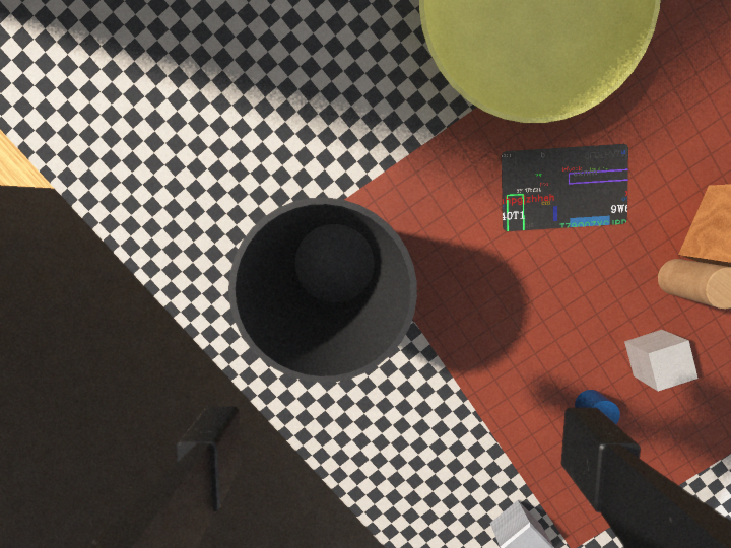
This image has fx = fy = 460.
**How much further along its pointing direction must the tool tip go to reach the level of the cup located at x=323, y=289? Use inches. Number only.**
7.7

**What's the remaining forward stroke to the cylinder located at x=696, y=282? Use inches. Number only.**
6.5

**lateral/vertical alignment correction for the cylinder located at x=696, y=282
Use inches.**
right 7.7, up 0.6

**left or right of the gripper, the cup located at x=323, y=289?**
left

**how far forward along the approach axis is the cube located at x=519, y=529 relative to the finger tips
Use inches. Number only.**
6.9

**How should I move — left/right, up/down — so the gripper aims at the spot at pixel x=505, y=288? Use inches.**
right 3.5, up 0.2

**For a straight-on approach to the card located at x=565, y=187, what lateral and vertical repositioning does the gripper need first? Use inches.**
right 5.0, up 2.9

